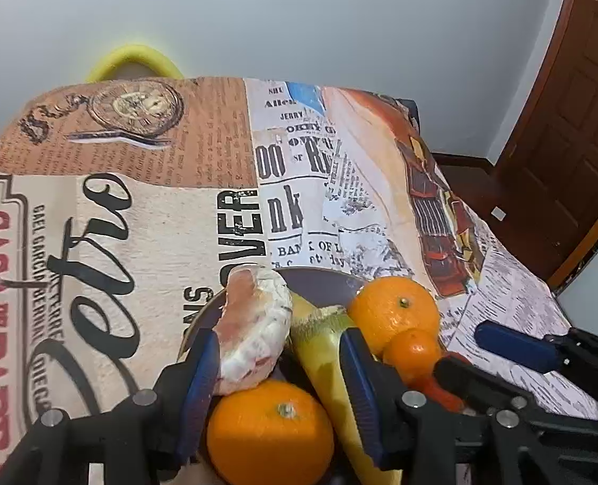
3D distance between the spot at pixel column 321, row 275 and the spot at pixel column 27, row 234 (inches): 10.5
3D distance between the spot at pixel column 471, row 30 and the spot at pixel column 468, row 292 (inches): 62.3
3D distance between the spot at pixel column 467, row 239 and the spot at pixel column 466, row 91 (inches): 61.6
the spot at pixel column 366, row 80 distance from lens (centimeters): 127.8
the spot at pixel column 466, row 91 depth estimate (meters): 1.474
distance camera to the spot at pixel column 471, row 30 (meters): 1.191
